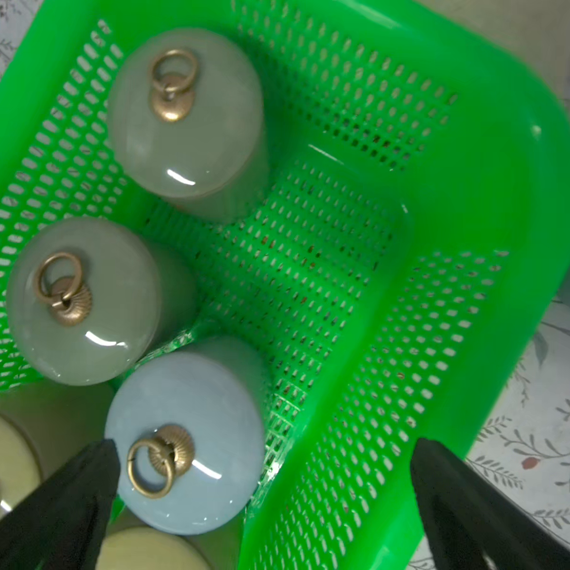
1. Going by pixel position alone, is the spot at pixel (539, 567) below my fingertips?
yes
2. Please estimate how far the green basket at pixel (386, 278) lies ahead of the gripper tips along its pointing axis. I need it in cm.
15.0 cm
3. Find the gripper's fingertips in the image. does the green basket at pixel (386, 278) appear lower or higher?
higher
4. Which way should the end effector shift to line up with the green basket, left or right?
right
